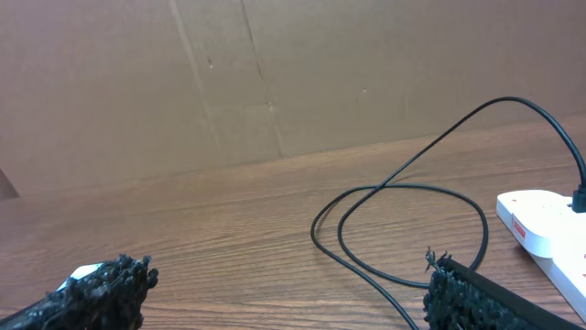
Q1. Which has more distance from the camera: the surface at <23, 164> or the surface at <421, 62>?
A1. The surface at <23, 164>.

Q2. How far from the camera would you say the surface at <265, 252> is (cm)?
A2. 39.4 centimeters.

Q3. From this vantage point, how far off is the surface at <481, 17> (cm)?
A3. 48.9 centimeters.

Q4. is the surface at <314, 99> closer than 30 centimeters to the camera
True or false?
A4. False.

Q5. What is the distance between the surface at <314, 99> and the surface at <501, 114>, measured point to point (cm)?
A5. 34.9 centimeters.

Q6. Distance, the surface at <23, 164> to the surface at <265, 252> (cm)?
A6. 80.6 centimeters.

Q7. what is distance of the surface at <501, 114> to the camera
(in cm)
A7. 54.8 centimeters.

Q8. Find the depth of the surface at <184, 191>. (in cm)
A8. 62.6 centimeters.

